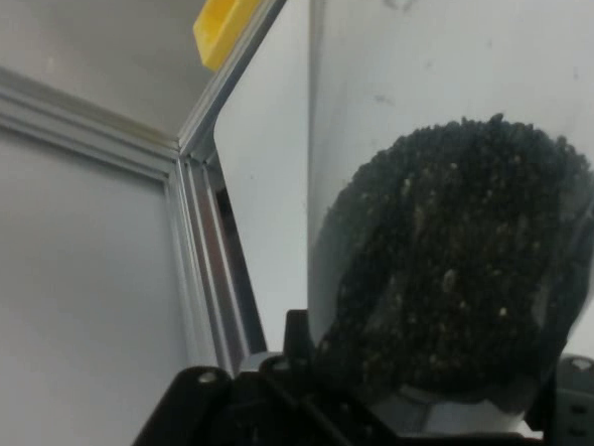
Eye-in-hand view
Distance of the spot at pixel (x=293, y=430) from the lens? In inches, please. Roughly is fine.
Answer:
5in.
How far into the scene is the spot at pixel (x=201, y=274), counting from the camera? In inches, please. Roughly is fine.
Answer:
30in.
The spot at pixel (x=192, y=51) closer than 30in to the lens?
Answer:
No.
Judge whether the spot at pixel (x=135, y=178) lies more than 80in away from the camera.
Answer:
No.
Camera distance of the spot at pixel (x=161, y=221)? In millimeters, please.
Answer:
878mm.
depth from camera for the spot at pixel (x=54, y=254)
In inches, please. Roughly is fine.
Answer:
28in.
